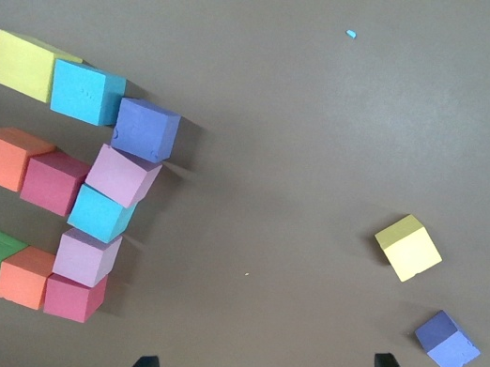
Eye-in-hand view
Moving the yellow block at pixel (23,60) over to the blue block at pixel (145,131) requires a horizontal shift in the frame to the right.
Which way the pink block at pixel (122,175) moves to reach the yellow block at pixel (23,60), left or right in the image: left.
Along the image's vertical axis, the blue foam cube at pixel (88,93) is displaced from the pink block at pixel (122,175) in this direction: up.
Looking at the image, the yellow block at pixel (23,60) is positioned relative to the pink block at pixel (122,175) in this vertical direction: up.
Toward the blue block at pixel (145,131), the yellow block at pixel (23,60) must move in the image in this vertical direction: down.
